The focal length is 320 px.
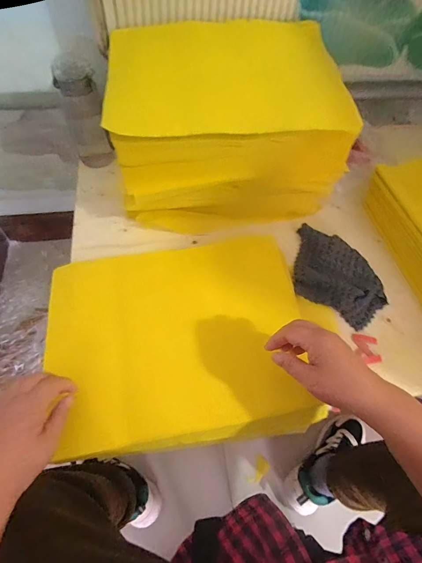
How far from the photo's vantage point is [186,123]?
0.442 meters

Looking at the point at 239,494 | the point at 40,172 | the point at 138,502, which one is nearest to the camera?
the point at 138,502

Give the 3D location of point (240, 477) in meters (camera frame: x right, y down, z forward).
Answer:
(0.071, 0.468, 0.763)

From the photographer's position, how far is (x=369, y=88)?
0.769 m

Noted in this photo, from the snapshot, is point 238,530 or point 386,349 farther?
point 386,349

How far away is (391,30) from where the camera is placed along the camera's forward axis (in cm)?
64.2

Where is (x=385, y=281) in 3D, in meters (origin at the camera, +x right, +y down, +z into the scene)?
(0.306, 0.000, 0.561)

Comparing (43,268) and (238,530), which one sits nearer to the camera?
(238,530)

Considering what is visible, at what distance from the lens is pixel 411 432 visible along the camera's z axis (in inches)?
11.33

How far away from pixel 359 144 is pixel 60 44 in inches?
26.37

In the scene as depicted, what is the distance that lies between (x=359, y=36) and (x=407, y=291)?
52.3 cm

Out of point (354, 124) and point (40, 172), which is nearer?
point (354, 124)

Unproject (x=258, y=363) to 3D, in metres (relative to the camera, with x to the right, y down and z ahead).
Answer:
(0.065, 0.113, 0.440)

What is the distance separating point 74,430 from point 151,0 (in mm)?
663

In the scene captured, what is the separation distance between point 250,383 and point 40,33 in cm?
77.2

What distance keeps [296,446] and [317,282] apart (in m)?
0.461

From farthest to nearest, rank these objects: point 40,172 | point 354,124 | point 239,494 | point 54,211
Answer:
point 54,211 → point 40,172 → point 239,494 → point 354,124

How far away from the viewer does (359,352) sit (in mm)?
490

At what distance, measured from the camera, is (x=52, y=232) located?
1075 mm

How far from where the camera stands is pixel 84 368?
0.422 meters

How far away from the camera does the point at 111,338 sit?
17.79 inches

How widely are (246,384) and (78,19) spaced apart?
0.740m

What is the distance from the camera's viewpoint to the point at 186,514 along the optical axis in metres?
0.711
